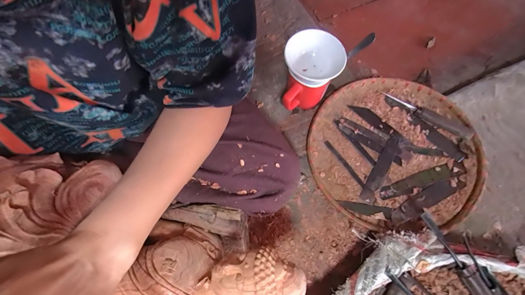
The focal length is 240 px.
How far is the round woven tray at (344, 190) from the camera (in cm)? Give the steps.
Endpoints: (306, 154), (485, 154)
Physical size ≈ 33.2 cm
Size in pixels = 485 - 306 = 179 px
Distance = focal length · physical size / size in pixels = 240 · 33.2 / 179 = 44.5 cm
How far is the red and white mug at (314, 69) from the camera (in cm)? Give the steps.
Endpoints: (309, 29), (309, 109)
Physical size ≈ 14.7 cm
Size in pixels = 109 - 29 = 80 px
Distance = focal length · physical size / size in pixels = 240 · 14.7 / 80 = 44.1 cm
